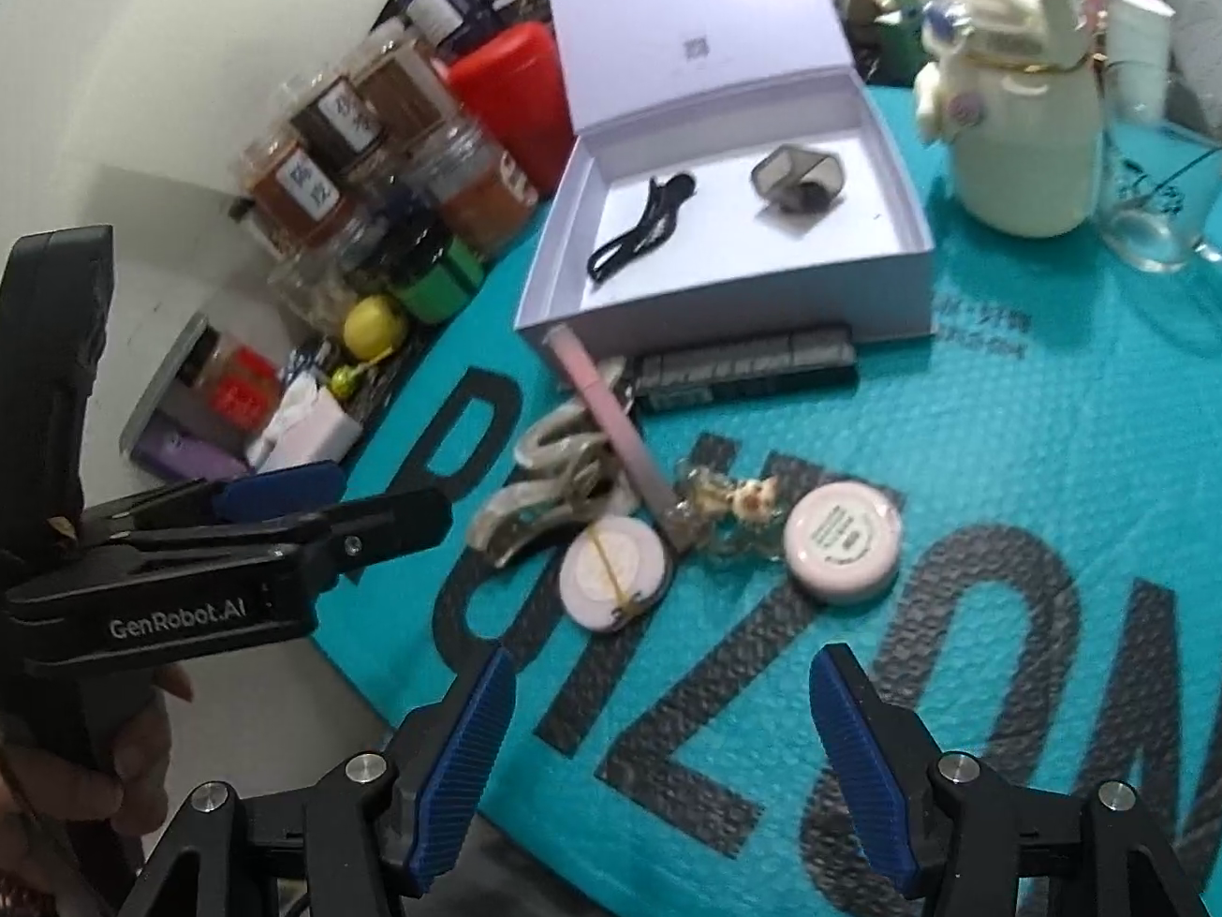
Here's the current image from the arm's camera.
How wide is the compact from the gripper's point of view?
[a] 5 in
[b] 2 in
Answer: [b] 2 in
how far apart the jar at (844,543) and the compact at (614,576)
[a] 4 in
[b] 6 in
Answer: [a] 4 in
How far into the scene is the compact, counting from the camera?
[a] 3 in
[b] 10 in
[c] 2 in
[d] 6 in
Answer: [b] 10 in
